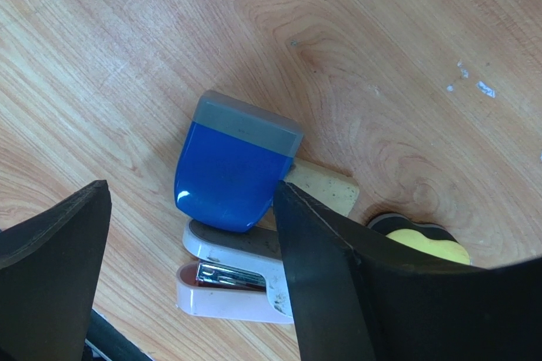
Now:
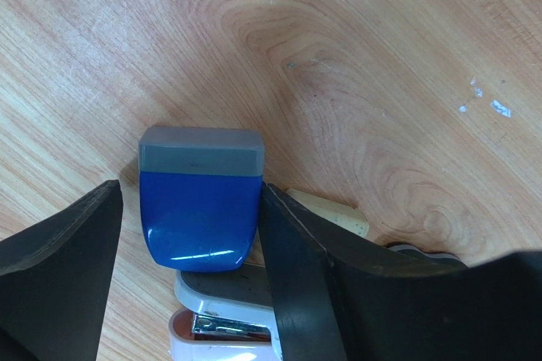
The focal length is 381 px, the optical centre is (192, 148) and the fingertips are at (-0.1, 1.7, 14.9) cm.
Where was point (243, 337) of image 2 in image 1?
[242, 287]
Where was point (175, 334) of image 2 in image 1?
[181, 281]
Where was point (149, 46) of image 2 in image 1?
[171, 23]
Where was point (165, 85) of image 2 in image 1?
[183, 58]
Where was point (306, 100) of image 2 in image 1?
[307, 75]
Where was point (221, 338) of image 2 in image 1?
[222, 286]
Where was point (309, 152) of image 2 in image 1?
[309, 123]
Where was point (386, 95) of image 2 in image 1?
[379, 73]
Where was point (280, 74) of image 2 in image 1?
[284, 51]
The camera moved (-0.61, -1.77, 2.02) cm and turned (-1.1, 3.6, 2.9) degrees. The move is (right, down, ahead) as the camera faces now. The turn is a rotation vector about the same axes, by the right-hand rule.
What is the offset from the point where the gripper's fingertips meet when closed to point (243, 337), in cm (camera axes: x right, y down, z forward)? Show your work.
Same point in image 1: (242, 287)
Lens distortion: small
With the camera's turn undone = (242, 287) rotated by (1.1, -3.6, -2.9) degrees = (224, 276)
Parallax in y = 276 - 337 = -61 px
Pixels from centre = 276 - 148 = 128 px
Depth = (focal length * move down - pixels from centre * move ahead) / parallax = (381 * (-1.77) - 128 * 2.02) / (-61) = (-674.37 - 258.56) / (-61) = -932.93 / (-61) = 15.3 cm
Right of the camera = (x - centre x) * depth / focal length = (243 - 192) * 15.3 / 381 = 2.0 cm
Down from the camera = (y - centre y) * depth / focal length = (337 - 148) * 15.3 / 381 = 7.6 cm
From the fingertips = (right, down, depth) - fingertips = (2.0, 7.6, 15.3) - (-0.1, 1.7, 14.9) = (2.1, 5.9, 0.4) cm
Between the fingers? no
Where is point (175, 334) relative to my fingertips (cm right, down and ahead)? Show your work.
Same point in image 1: (181, 281)
Lens distortion: small
With the camera's turn undone = (181, 281) rotated by (1.1, -3.6, -2.9) degrees = (164, 274)
Parallax in y = 274 - 334 = -60 px
Pixels from centre = 274 - 148 = 126 px
Depth = (focal length * move down - pixels from centre * move ahead) / parallax = (381 * (-1.77) - 126 * 2.02) / (-60) = (-674.37 - 254.52) / (-60) = -928.89 / (-60) = 15.5 cm
Right of the camera = (x - centre x) * depth / focal length = (175 - 192) * 15.5 / 381 = -0.7 cm
Down from the camera = (y - centre y) * depth / focal length = (334 - 148) * 15.5 / 381 = 7.6 cm
From the fingertips = (right, down, depth) - fingertips = (-0.7, 7.6, 15.5) - (-0.1, 1.7, 14.9) = (-0.6, 5.9, 0.6) cm
Between the fingers? no
